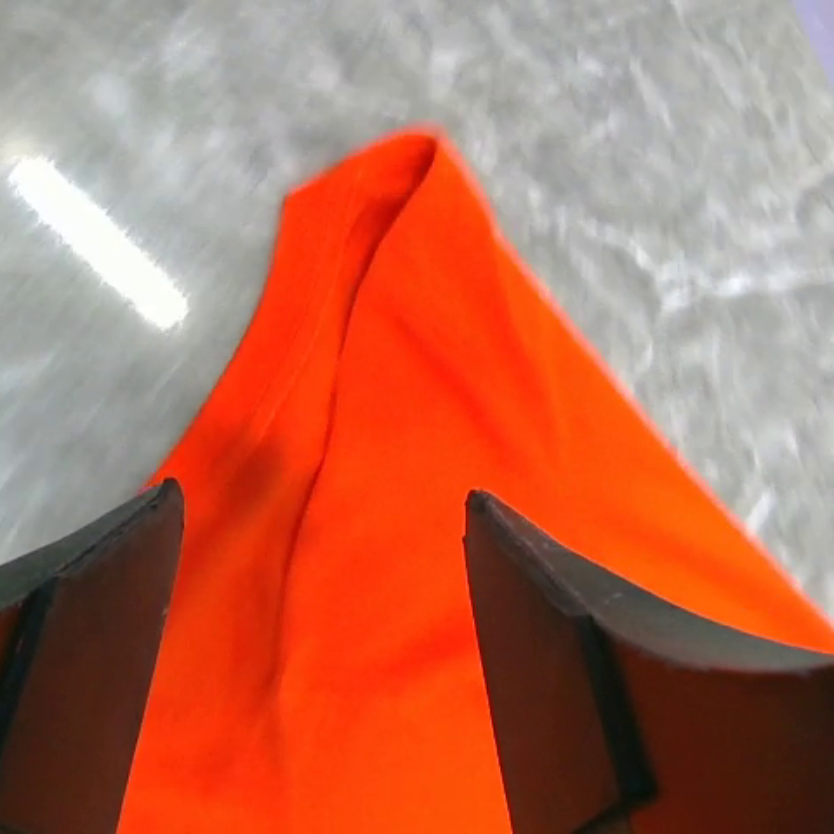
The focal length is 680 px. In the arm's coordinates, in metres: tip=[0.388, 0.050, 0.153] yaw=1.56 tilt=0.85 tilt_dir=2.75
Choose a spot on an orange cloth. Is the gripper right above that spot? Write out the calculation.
Orange cloth: pixel (407, 372)
Going straight down, the gripper lands at: (206, 430)
Error right in the image ≈ 0.087 m
Error up in the image ≈ 0.023 m
Image right, in the arm's axes = (cos(yaw), sin(yaw)) = (cos(1.56), sin(1.56)) = (0.011, 1.000)
Image up, in the arm's axes = (-sin(yaw), cos(yaw)) = (-1.000, 0.011)
Move = error right * image right + error up * image up = 0.087 * (0.011, 1.000) + 0.023 * (-1.000, 0.011) = (-0.022, 0.087) m
New position = tip + move = (0.388, 0.050) + (-0.022, 0.087) = (0.366, 0.137) m
Length of the move = sqrt((-0.022)^2 + 0.087^2) = 0.090 m
Lined up (within 0.02 m)? 0.090 >= 0.02, so no
